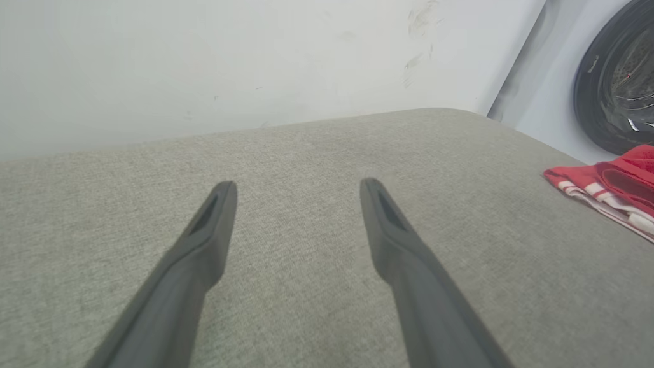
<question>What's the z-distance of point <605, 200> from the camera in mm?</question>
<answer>306 mm</answer>
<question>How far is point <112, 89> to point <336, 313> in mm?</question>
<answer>384 mm</answer>
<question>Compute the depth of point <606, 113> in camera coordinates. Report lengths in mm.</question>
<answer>828 mm</answer>
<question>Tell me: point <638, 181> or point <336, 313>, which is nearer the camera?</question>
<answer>point <336, 313></answer>
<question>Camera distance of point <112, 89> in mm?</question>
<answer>363 mm</answer>
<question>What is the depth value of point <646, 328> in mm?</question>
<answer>192 mm</answer>
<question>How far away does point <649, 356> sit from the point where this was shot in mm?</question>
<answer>176 mm</answer>
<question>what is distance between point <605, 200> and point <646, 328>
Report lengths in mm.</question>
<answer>155 mm</answer>
